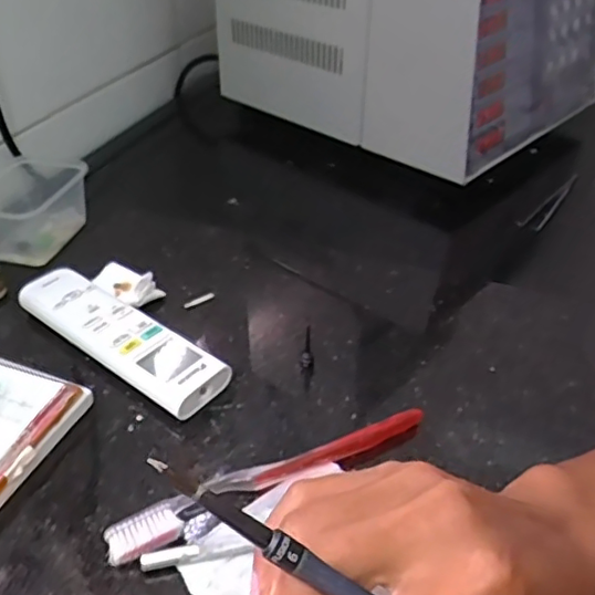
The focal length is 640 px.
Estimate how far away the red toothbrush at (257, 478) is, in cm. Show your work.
Edges: (107, 551), (417, 407)
Physical span across the line of sight ~ 19.0 cm
Span in pixels = sqrt((417 - 107)**2 + (551 - 407)**2) = 342 px
Depth = focal length * physical span / span in pixels = 640 * 19.0 / 342 = 35.6 cm
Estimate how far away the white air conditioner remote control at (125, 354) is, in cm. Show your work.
Edges: (34, 279), (214, 399)
Physical span across the line of sight ~ 14.9 cm
Span in pixels = sqrt((214 - 34)**2 + (399 - 279)**2) = 216 px
Depth = focal length * physical span / span in pixels = 640 * 14.9 / 216 = 44.1 cm
